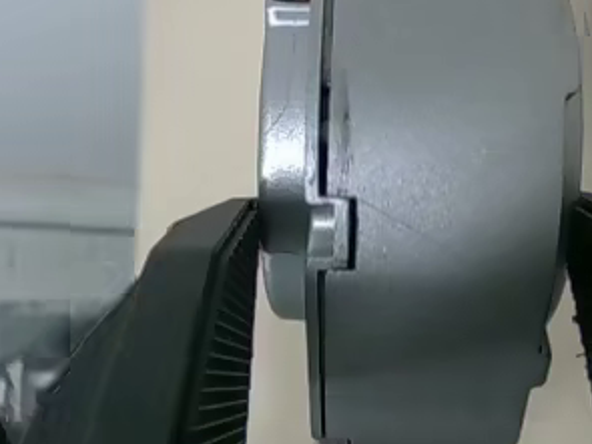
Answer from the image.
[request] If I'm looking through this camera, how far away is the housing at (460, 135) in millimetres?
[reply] 85 millimetres
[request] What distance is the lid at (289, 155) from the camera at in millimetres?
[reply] 93 millimetres
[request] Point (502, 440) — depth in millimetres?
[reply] 102 millimetres
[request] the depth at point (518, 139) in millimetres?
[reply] 84 millimetres
